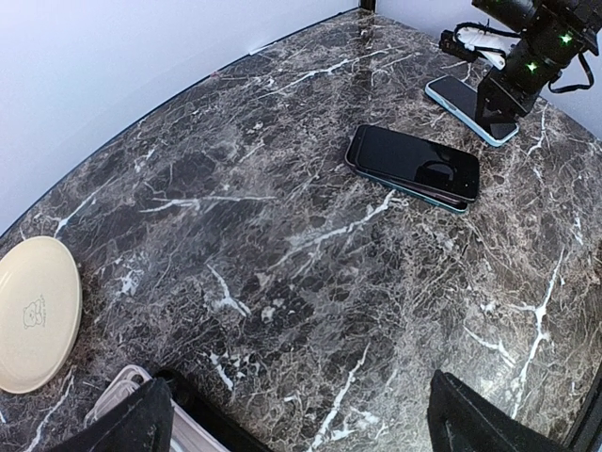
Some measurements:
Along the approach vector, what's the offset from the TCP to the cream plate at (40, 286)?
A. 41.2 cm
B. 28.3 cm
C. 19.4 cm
C

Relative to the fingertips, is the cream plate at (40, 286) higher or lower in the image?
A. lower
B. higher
B

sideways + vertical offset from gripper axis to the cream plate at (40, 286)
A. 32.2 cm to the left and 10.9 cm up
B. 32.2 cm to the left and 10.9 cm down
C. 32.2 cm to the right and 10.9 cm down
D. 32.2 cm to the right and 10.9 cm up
B

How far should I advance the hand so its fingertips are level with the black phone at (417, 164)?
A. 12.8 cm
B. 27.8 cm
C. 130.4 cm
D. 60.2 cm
B

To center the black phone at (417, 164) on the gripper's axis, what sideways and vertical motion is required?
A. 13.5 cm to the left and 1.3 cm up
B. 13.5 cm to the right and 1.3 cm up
B

